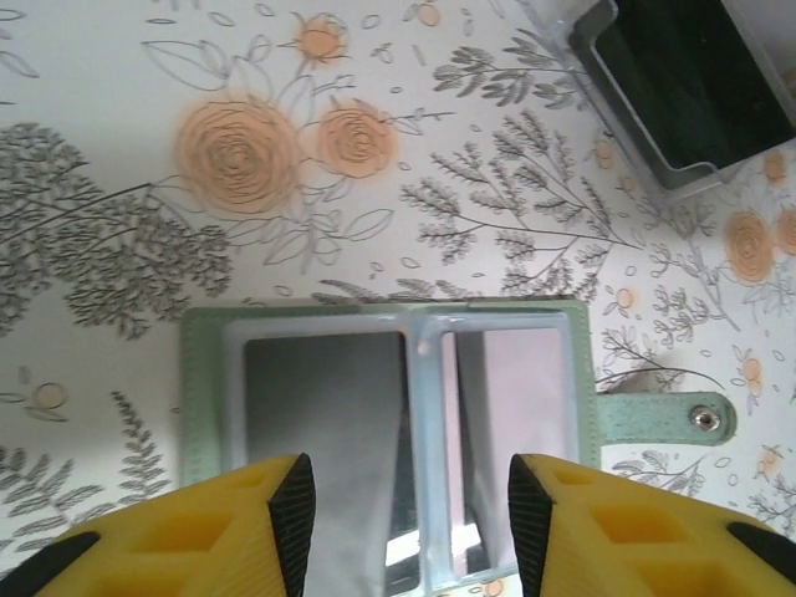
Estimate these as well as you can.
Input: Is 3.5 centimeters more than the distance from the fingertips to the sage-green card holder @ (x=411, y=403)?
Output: Nope
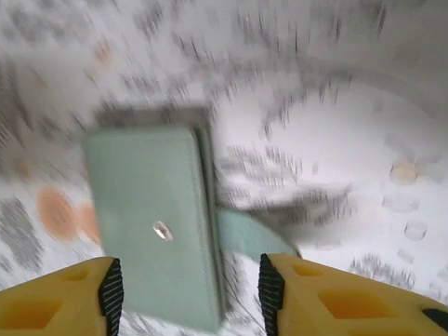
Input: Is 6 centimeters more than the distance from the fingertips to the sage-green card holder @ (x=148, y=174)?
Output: Nope
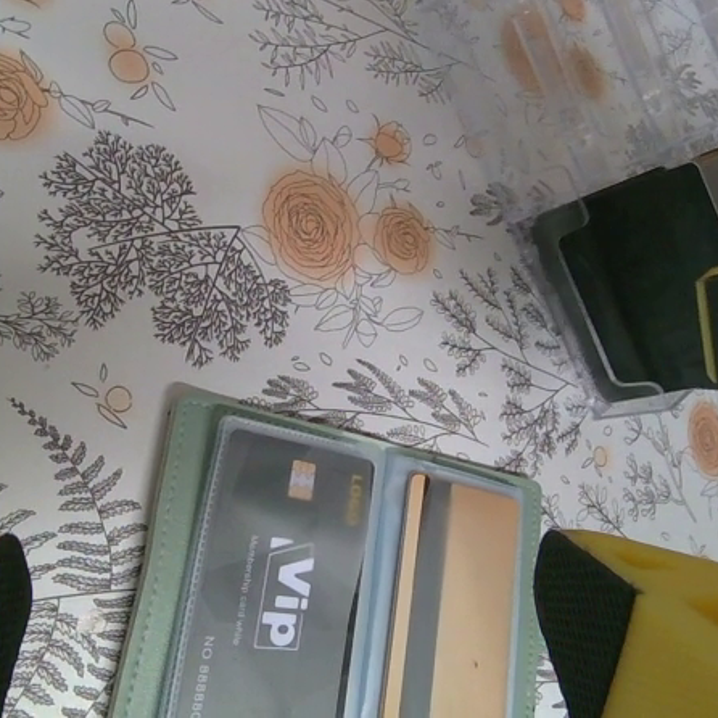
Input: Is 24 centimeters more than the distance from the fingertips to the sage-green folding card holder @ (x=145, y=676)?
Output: Yep
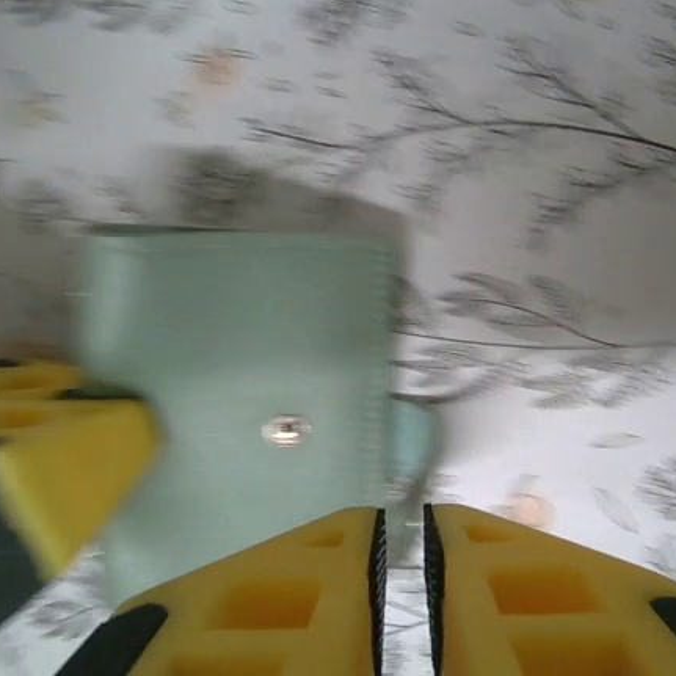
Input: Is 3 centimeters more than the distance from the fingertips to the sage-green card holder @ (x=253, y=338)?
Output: Nope
